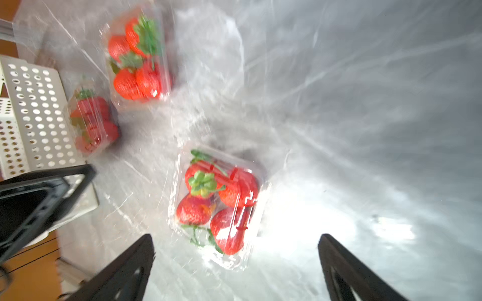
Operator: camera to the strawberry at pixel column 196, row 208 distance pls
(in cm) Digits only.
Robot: 17.9
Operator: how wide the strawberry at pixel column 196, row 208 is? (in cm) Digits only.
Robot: 4.1
